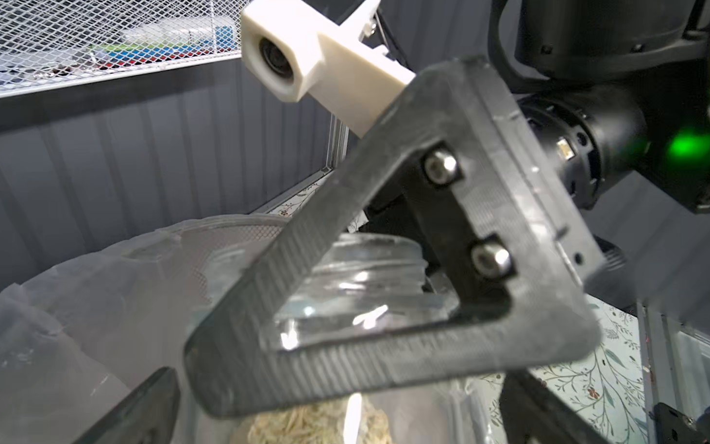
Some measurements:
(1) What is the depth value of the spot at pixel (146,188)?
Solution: 48.5 centimetres
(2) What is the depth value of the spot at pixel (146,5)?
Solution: 32.9 centimetres
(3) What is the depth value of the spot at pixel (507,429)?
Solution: 9.2 centimetres
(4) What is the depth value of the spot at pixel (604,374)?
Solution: 55.8 centimetres
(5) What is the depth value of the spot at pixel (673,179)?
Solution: 14.4 centimetres
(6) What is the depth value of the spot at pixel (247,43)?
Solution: 12.0 centimetres
